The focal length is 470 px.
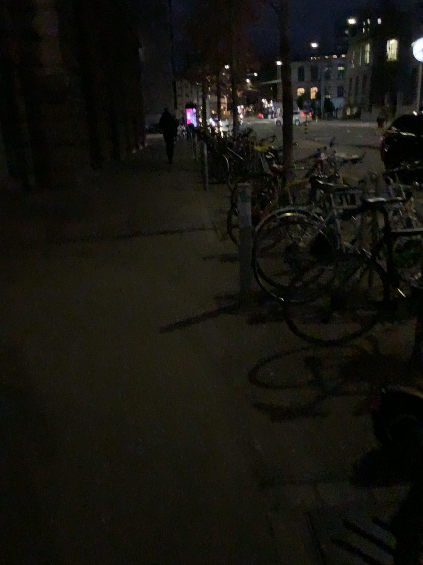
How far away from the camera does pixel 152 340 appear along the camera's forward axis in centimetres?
315

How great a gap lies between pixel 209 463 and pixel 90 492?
50 centimetres

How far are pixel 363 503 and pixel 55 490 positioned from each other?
4.00 feet

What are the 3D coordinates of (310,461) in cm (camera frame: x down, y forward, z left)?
(80, 202, -43)

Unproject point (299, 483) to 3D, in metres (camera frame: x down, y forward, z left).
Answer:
(0.84, 1.90, -0.36)

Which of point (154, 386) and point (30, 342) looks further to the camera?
point (30, 342)

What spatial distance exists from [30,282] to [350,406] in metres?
3.04

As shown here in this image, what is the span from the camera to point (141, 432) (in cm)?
222

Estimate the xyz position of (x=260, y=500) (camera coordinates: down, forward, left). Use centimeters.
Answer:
(87, 182, -19)

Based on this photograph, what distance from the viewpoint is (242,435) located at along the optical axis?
2191 mm

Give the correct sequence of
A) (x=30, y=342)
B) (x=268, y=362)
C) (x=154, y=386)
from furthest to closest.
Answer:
(x=30, y=342) > (x=268, y=362) > (x=154, y=386)

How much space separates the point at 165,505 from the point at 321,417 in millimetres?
902

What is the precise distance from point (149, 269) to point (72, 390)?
212cm

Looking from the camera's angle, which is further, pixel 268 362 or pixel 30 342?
pixel 30 342

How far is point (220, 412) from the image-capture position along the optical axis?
236 cm

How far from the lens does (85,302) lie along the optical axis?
148 inches

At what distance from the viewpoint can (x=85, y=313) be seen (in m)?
3.57

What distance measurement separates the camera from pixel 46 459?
2049 mm

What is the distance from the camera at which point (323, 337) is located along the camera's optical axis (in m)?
3.10

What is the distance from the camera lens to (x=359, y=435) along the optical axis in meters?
2.17

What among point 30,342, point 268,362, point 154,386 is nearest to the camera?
point 154,386

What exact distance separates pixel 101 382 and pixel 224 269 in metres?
2.16
